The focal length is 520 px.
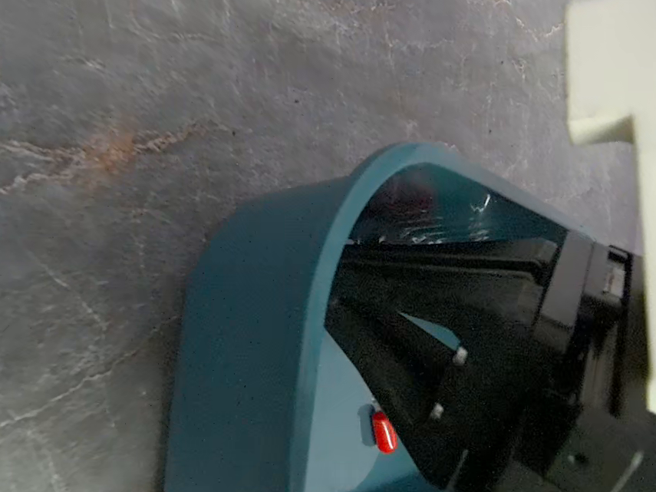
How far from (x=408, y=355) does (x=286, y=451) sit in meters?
0.07

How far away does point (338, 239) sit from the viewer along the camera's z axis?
0.11 metres

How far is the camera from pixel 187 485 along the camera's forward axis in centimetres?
12.8

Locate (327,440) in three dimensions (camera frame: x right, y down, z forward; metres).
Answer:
(-0.001, 0.073, 0.203)

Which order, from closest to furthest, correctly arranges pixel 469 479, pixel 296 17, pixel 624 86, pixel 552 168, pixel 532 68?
1. pixel 624 86
2. pixel 469 479
3. pixel 296 17
4. pixel 532 68
5. pixel 552 168

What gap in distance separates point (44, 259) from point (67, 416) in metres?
0.04

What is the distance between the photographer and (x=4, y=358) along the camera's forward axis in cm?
11.7

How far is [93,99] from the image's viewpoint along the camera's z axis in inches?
5.28

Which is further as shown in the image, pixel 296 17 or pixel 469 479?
pixel 296 17

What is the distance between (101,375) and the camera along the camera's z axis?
0.444ft

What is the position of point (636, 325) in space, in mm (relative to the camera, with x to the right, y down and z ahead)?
(77, 19, 136)

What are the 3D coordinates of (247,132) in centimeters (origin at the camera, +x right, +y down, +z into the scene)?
(-2.8, -3.5, 17.5)

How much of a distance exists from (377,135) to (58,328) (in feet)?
0.51

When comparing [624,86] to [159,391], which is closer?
[624,86]

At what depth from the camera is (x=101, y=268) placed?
135mm

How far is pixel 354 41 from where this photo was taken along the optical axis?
219 mm

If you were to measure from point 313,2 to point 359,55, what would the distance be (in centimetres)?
3.1

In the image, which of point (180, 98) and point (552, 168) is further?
point (552, 168)

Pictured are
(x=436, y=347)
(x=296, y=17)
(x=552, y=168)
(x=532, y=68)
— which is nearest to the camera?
(x=436, y=347)

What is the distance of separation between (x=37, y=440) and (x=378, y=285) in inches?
3.88

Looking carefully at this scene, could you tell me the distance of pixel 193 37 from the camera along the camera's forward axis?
15.8 cm

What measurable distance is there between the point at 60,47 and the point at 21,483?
10.2cm

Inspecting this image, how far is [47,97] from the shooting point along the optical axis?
0.12 meters
